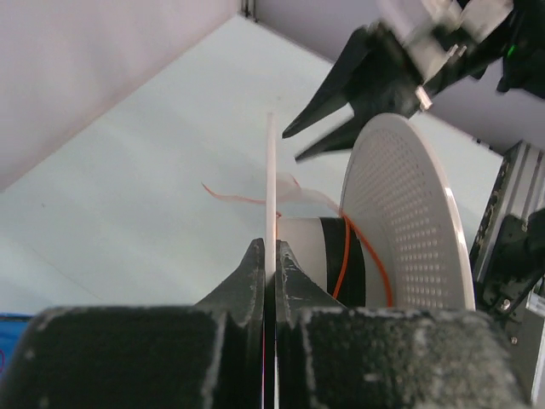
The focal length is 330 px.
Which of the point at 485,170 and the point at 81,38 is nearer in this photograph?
the point at 81,38

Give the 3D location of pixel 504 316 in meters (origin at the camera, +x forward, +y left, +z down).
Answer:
(0.524, -0.373, 0.182)

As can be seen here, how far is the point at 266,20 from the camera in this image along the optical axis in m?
0.893

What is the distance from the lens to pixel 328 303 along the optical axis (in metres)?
0.079

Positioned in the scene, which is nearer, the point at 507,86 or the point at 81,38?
the point at 507,86

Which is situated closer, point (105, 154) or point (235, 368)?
point (235, 368)

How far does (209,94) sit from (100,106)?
21.3 centimetres

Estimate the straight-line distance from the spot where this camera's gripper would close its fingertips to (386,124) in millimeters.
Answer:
90

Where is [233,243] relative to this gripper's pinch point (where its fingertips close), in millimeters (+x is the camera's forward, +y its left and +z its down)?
(390, 63, 46)

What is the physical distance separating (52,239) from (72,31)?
326mm

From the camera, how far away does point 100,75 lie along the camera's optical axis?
0.599 meters

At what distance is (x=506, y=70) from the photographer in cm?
26.9

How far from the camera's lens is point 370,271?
0.177 m

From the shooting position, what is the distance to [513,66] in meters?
0.263

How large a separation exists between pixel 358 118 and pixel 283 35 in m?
0.722

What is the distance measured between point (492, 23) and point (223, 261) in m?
0.432

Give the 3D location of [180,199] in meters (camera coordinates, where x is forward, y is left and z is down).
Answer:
(0.565, 0.160, -0.007)

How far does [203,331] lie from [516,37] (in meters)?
0.326

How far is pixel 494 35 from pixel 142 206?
50.9cm

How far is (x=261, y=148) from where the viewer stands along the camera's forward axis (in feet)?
2.094

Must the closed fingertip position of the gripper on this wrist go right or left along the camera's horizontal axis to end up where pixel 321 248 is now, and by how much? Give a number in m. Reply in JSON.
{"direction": "right", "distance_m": 0.027}

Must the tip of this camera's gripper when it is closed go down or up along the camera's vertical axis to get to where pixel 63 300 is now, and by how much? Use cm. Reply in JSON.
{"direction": "down", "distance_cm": 12.0}

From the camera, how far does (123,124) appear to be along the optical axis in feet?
2.055

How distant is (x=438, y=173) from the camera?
0.131 m

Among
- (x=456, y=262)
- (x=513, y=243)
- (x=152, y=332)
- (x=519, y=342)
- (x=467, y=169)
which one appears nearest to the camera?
(x=152, y=332)

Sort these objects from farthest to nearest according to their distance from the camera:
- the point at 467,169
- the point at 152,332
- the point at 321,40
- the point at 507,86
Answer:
the point at 321,40 > the point at 467,169 > the point at 507,86 > the point at 152,332

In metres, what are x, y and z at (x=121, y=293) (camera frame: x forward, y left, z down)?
(0.481, 0.223, 0.131)
